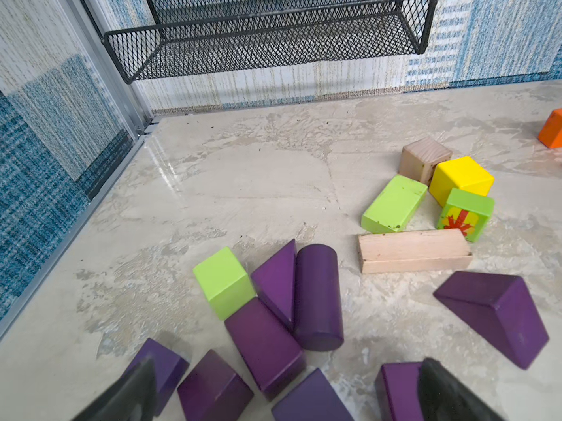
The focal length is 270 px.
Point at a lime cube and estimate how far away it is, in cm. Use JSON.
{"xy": [223, 282], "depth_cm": 17.6}
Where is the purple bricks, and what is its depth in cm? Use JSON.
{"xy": [270, 346], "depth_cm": 15.5}
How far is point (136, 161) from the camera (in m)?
0.34
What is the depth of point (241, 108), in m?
0.44
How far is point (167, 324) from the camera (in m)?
0.19
